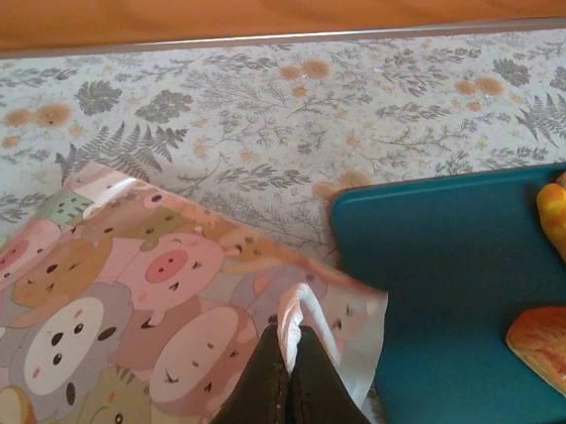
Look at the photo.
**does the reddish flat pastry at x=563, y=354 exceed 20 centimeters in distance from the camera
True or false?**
True.

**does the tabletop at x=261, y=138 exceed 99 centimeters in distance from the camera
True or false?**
False.

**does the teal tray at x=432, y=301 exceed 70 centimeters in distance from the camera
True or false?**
False.

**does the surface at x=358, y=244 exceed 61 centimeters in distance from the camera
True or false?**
False.

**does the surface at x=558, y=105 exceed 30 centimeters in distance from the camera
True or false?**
True.

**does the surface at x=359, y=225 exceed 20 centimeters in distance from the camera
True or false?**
True.

